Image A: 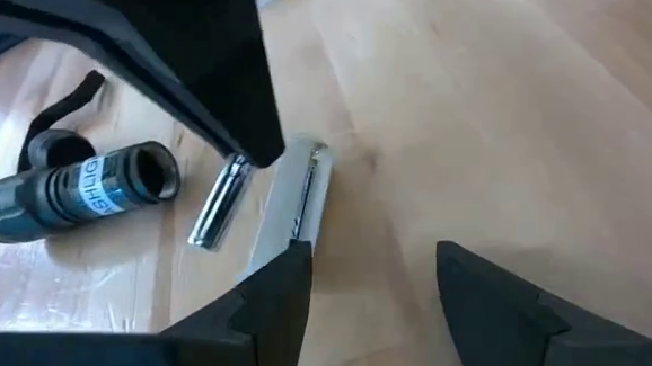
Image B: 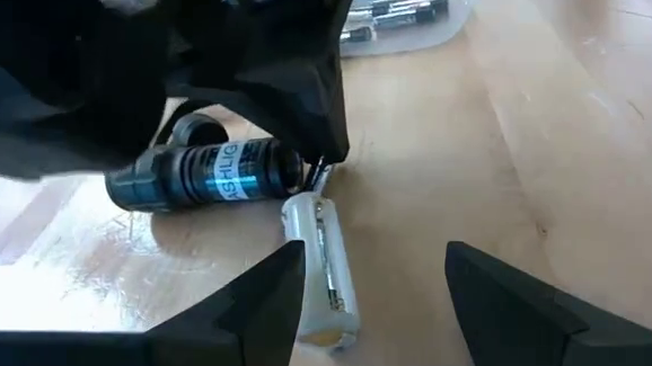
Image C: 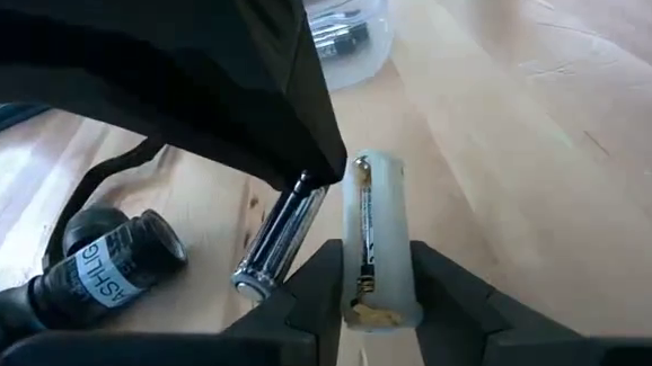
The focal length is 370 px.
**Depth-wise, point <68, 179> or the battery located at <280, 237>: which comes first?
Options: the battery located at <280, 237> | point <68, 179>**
the battery located at <280, 237>

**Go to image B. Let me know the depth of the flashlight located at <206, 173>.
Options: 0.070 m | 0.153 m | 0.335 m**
0.153 m

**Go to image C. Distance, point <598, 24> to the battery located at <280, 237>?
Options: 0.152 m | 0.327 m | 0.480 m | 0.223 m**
0.152 m

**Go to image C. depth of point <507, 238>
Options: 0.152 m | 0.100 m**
0.100 m

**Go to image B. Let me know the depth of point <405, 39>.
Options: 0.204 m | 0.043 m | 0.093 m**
0.204 m

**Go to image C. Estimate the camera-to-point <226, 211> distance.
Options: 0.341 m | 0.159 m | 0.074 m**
0.159 m

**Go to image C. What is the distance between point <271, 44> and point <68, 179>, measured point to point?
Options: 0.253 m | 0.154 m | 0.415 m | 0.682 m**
0.253 m

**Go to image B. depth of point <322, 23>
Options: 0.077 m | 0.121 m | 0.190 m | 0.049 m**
0.121 m

